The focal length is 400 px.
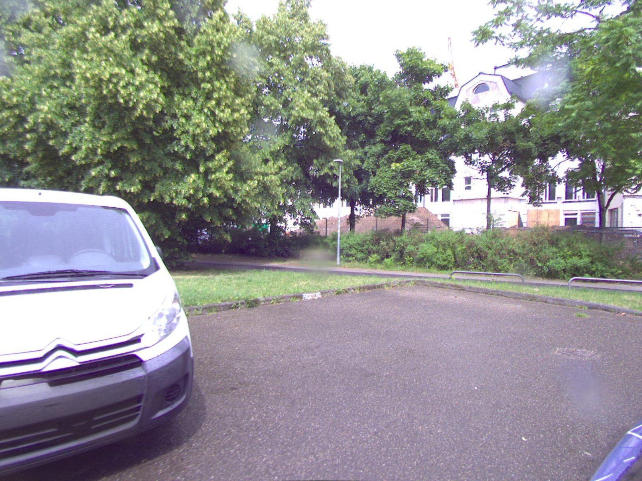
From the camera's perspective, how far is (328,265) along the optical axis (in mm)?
17598

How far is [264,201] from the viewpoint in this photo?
14.2 metres

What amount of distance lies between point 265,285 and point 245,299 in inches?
78.6

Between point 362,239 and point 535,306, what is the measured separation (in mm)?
10849

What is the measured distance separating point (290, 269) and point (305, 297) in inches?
263

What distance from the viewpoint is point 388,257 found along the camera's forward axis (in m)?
18.6

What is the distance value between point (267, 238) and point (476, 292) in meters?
13.2

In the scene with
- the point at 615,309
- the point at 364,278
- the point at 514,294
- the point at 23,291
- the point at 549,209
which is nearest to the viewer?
the point at 23,291

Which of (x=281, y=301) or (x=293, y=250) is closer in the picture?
(x=281, y=301)

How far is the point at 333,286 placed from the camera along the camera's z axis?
1007 centimetres

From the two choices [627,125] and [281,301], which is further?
[627,125]

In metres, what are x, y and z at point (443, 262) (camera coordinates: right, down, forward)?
(4.90, 0.84, 15.97)

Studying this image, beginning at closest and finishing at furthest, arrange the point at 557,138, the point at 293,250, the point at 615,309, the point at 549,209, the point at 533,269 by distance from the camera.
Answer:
the point at 615,309 → the point at 533,269 → the point at 557,138 → the point at 293,250 → the point at 549,209

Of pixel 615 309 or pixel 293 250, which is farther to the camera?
pixel 293 250

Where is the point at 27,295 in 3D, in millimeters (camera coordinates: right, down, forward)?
(-1921, 348, 2608)

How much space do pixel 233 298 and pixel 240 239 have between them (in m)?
16.2

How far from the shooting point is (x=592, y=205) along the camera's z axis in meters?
41.8

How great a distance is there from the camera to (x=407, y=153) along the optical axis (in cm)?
1778

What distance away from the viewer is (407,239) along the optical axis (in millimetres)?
17218

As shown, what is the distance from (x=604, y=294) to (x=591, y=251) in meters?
5.03

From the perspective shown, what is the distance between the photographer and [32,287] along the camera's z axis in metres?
2.72

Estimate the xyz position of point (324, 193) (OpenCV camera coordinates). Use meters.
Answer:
(0.20, -2.52, 22.33)

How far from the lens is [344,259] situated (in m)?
17.7
